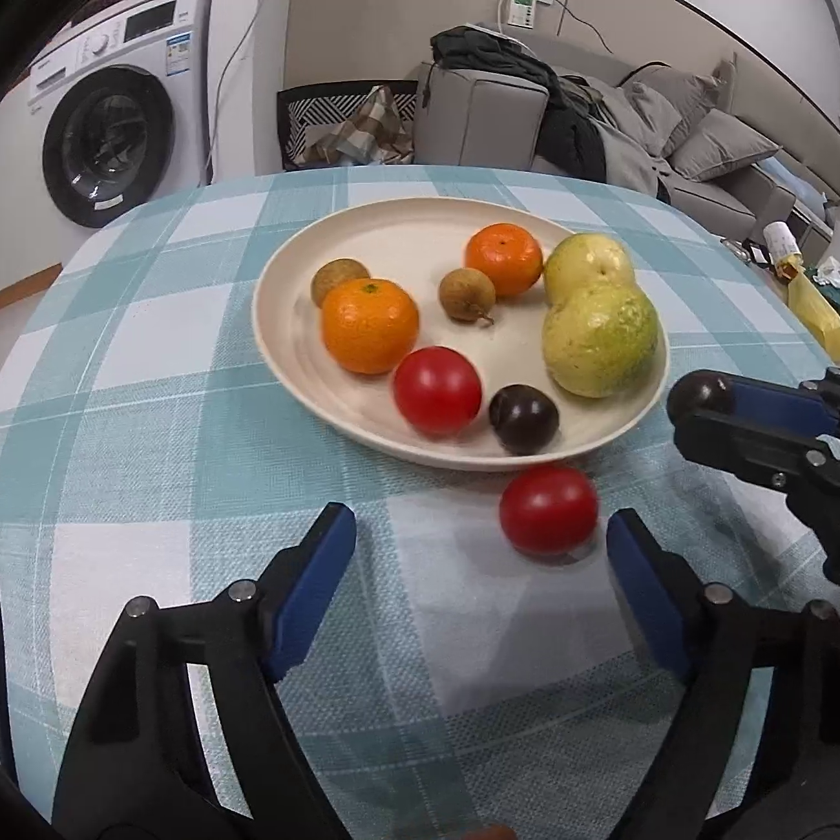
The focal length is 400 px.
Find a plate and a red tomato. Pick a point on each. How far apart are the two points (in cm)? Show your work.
Plate: at (410, 243), depth ≈ 22.6 cm
Red tomato: at (439, 395), depth ≈ 12.9 cm
Gap across the image ≈ 9.9 cm
Depth gap = 22.6 - 12.9 = 9.7 cm
Straight-line distance = √(gap across the image² + depth gap²) = √(9.9² + 9.7²) = 13.9 cm
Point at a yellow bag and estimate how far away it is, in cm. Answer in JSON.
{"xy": [808, 304], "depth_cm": 45.7}
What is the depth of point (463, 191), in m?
0.319
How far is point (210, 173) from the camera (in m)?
0.759
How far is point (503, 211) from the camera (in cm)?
23.9
